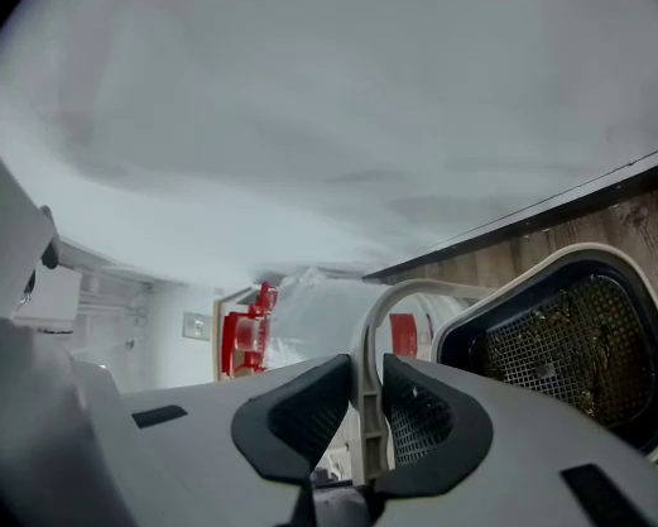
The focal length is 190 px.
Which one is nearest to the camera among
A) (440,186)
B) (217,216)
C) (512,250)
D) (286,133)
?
(286,133)

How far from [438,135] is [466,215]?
0.18 meters

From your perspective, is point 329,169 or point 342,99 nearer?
point 342,99

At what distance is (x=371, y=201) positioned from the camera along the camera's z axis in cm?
28.4

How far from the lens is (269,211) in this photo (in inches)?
14.21

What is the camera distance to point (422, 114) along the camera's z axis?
0.13 meters

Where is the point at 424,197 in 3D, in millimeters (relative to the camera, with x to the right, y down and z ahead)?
(137, -97, 246)

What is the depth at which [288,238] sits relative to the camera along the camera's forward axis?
49.1 cm

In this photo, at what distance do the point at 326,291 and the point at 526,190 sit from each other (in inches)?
13.92

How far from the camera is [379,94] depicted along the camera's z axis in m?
0.12

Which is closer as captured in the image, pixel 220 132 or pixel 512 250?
pixel 220 132

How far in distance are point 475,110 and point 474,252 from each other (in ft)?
1.26

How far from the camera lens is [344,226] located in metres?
0.39

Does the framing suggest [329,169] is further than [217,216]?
No

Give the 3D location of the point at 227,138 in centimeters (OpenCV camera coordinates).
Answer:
(-12.1, -14.1, 19.0)

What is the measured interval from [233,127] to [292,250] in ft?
1.39

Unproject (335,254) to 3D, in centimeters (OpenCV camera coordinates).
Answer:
(1.9, -2.7, 57.6)

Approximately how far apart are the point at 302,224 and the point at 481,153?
1.100 ft

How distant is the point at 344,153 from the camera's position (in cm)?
19.6

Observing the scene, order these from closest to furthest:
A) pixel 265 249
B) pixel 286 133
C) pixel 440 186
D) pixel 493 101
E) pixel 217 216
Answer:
pixel 493 101 < pixel 286 133 < pixel 440 186 < pixel 217 216 < pixel 265 249

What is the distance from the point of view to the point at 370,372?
9.9 centimetres

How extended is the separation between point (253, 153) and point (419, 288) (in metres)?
0.24

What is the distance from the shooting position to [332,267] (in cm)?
72.4
